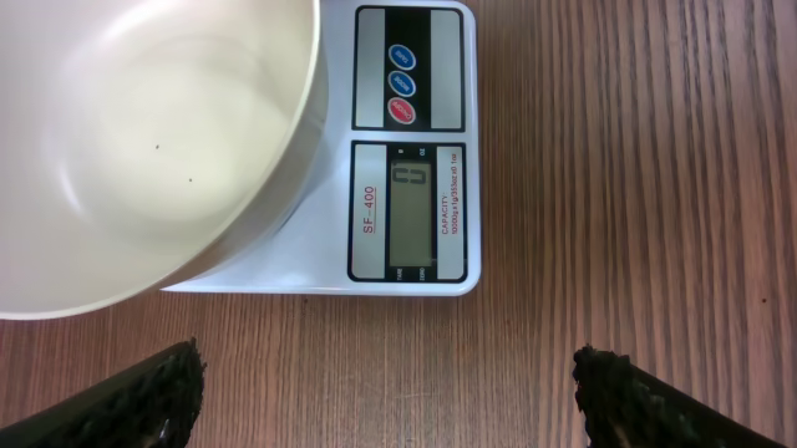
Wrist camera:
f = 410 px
**Question:** Please tell me how far I should go up or down in the gripper's own frame to center on the display near (411, 172). Give it in millimetres.
**Answer:** A correction of 9 millimeters up.

**Question:** Suppose you drive the end effector forward by 86 millimeters. Would you still come up short of the display near (411, 172)? Yes or no?
**Answer:** Yes.

**Question:** How far left or right of the fingertips is the display near (411, 172)? Give it in millimetres.
**Answer:** 6 millimeters right, approximately.

**Question:** The scale near (377, 237): still ahead of the fingertips after they advance 180 millimeters in the direction they face? Yes or no?
**Answer:** No.

**Question:** hand lined up w/ the scale near (377, 237) to within 40 millimeters? Yes or no?
**Answer:** Yes.

